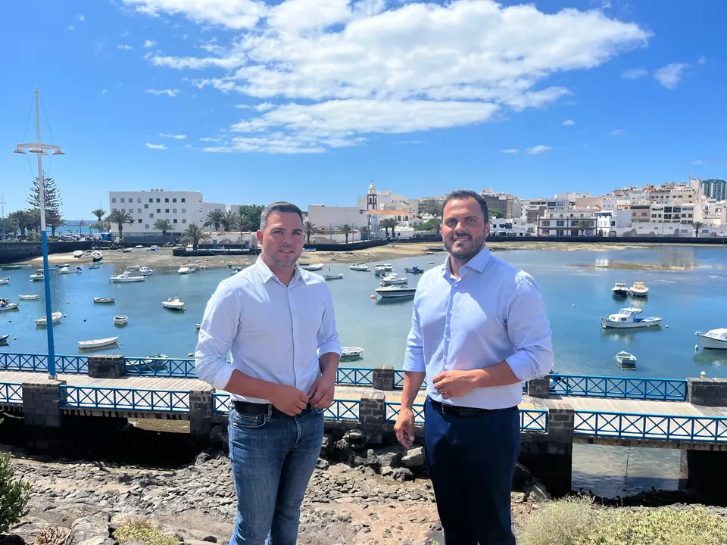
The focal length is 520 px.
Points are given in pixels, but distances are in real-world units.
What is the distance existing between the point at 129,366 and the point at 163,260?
66.8 m

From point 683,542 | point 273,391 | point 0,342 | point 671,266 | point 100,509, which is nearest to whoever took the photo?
point 273,391

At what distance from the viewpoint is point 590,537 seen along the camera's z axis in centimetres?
502

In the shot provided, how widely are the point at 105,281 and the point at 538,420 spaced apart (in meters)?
58.3

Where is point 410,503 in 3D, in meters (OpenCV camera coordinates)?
(0.71, 3.51, 7.94)

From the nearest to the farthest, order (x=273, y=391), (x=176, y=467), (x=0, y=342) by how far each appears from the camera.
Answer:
(x=273, y=391)
(x=176, y=467)
(x=0, y=342)

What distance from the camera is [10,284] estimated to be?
56.4 meters

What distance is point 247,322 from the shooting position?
2941 mm

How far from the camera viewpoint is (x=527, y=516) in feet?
24.6

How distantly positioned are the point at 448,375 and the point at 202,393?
346 inches

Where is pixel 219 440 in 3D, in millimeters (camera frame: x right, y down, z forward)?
(-2857, 3337, 10352)

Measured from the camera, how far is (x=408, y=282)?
54.9 meters

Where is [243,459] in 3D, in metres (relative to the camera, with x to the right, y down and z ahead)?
(-0.68, 1.06, 2.96)

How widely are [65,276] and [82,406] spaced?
195 ft

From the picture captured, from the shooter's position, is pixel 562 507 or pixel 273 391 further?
pixel 562 507

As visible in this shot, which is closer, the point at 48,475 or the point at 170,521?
the point at 170,521

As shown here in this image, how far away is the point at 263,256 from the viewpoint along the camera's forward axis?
10.3 feet

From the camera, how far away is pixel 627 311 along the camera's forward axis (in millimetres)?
34062

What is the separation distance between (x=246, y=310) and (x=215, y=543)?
388 cm

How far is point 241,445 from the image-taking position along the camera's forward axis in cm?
296

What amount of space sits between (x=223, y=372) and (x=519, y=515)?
6.52 meters

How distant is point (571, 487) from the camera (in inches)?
396

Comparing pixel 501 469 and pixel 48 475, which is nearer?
pixel 501 469
